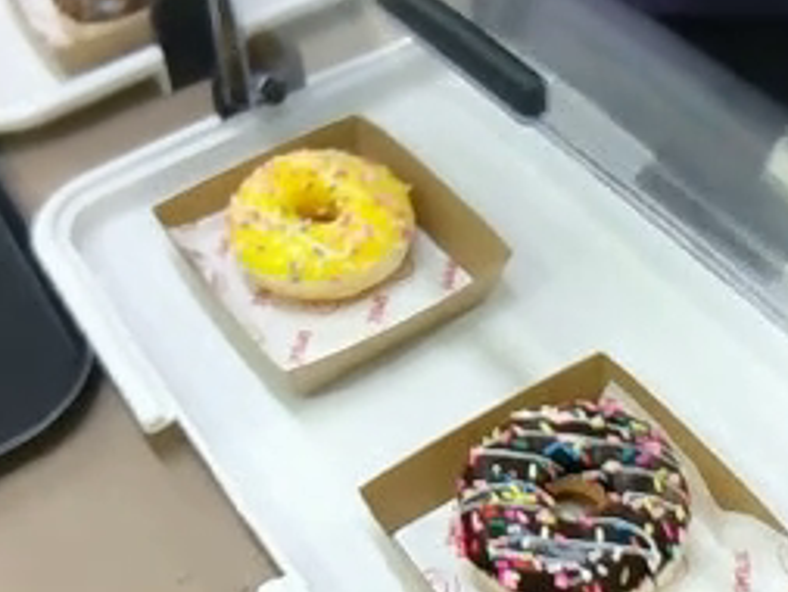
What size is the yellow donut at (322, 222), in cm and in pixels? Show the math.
True span ≈ 9.1 cm
Edges: (228, 225), (412, 225)
Span in the image = 412 − 228 = 184 px
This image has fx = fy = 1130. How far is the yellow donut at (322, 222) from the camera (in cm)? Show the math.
Distance from the camera = focal length × true span / span in the image = 1130 × 9.1 / 184 = 55.9 cm
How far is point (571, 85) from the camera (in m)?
0.375
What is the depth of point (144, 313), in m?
0.554
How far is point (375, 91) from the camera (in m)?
0.665
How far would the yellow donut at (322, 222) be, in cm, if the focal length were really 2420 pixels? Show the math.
Distance from the camera = focal length × true span / span in the image = 2420 × 9.1 / 184 = 119.7 cm
